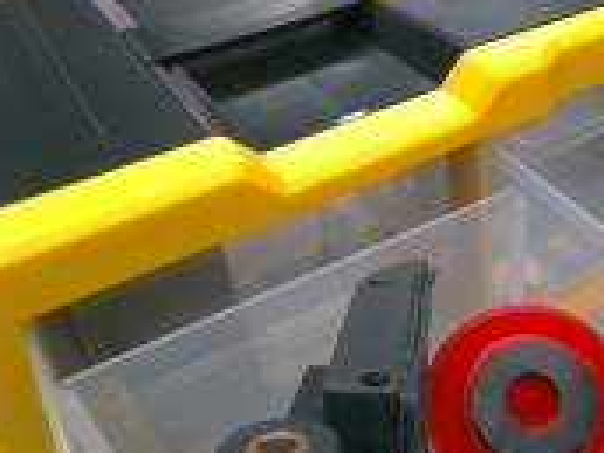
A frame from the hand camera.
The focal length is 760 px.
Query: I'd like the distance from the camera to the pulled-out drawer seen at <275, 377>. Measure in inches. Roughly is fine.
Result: 7
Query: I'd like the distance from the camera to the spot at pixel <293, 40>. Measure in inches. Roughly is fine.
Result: 9
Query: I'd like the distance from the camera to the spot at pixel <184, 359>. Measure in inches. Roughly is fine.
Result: 7
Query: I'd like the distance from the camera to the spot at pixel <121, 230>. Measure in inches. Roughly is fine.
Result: 7
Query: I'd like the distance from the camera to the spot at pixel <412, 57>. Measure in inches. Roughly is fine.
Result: 9
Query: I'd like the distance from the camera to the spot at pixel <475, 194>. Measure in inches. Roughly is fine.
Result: 8
